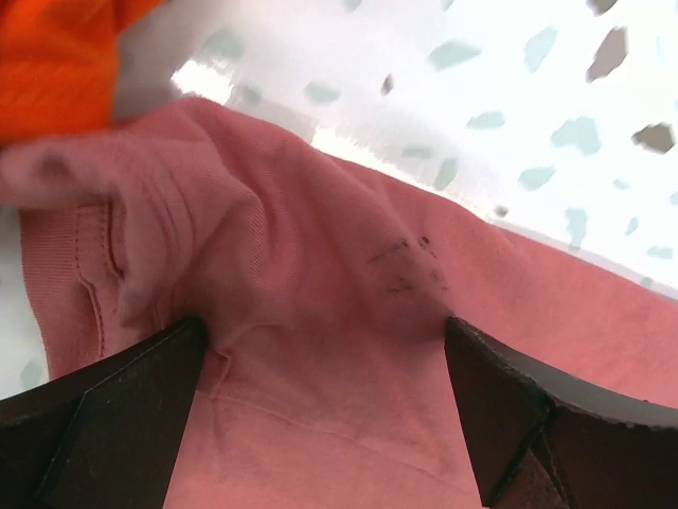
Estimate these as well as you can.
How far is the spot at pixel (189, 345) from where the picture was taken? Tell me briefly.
13.1 cm or so.
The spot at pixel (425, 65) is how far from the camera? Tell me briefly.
Estimated at 14.0 cm.
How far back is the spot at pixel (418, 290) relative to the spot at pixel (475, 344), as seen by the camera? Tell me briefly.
The gap is 3.1 cm.
